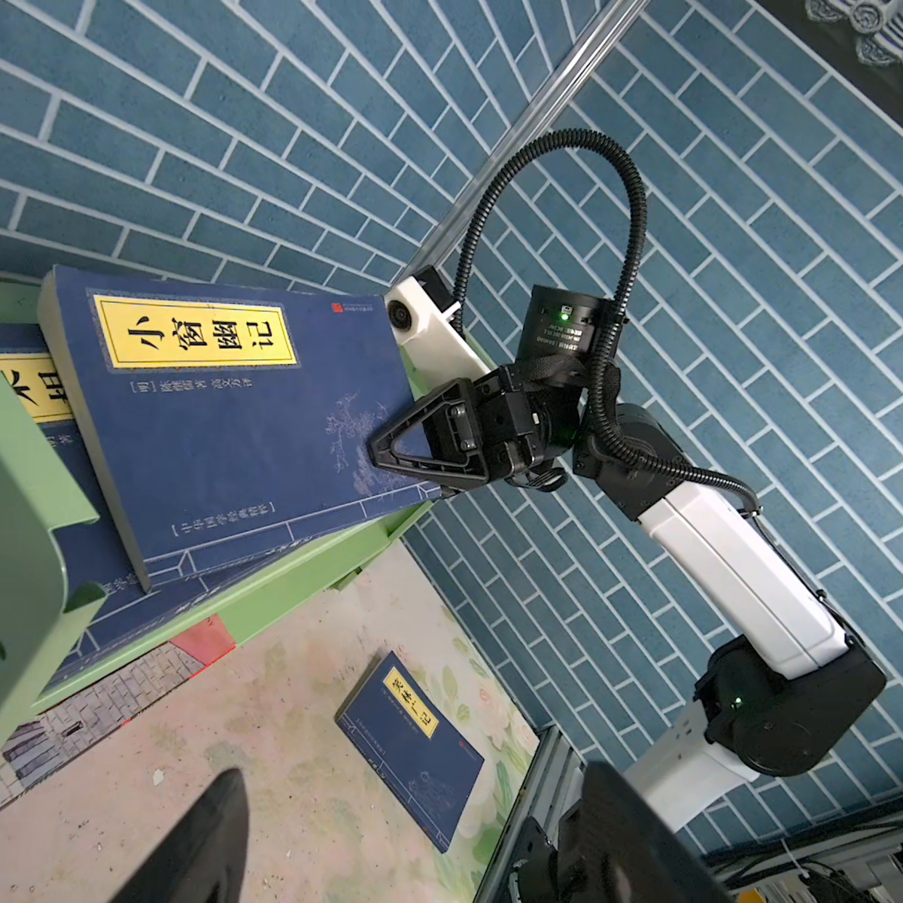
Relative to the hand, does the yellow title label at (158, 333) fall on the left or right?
left

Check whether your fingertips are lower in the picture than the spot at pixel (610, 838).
no

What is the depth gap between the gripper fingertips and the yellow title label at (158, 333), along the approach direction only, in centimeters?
16.1 cm

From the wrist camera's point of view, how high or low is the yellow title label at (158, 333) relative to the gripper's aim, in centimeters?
up by 4.8 cm

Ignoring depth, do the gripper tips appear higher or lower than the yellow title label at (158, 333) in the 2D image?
lower

